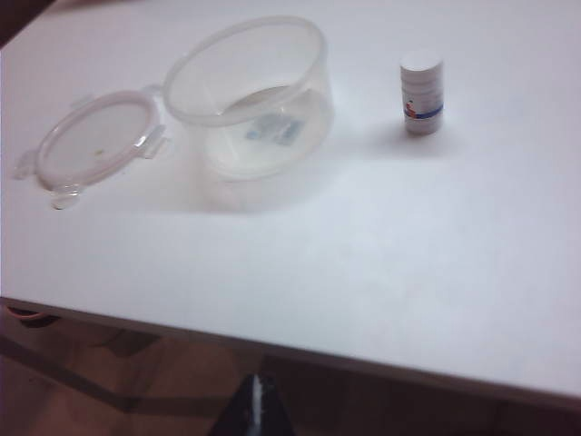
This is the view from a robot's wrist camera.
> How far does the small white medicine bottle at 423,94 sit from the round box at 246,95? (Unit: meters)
Around 0.22 m
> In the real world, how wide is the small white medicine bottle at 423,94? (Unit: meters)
Around 0.03 m
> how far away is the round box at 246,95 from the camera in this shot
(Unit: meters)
Around 0.47 m
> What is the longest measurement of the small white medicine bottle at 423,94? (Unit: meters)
Around 0.07 m
